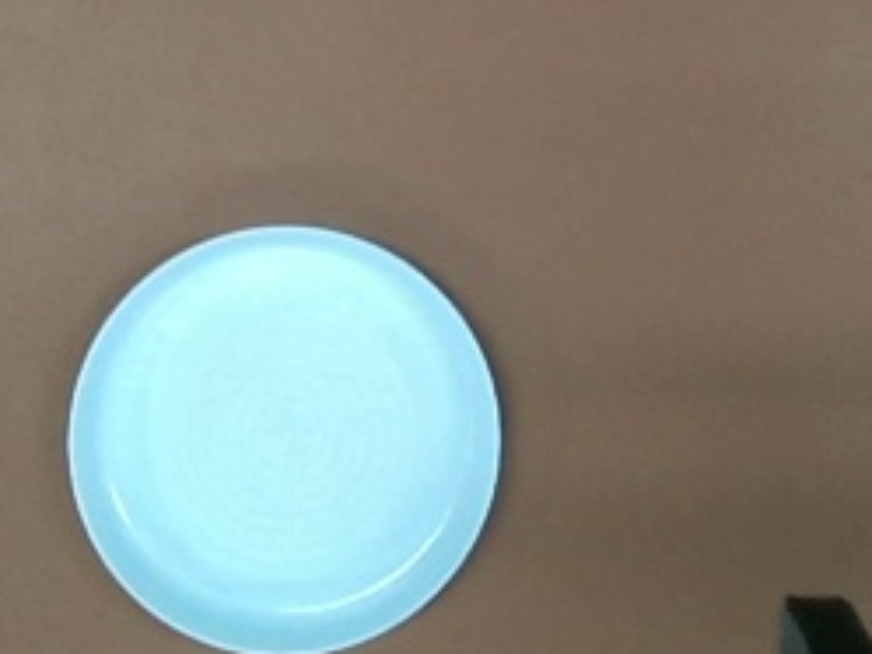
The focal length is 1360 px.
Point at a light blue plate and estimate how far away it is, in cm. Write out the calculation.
Location: (285, 407)
Edge pixels: (71, 442), (499, 442)
Size in the image = 499 - 71 = 428 px
Physical size ~ 18.5 cm
Depth = focal length * physical size / size in the image = 1360 * 18.5 / 428 = 58.8 cm
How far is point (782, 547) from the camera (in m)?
0.611
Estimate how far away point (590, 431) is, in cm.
61.1
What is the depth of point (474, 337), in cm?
59.4
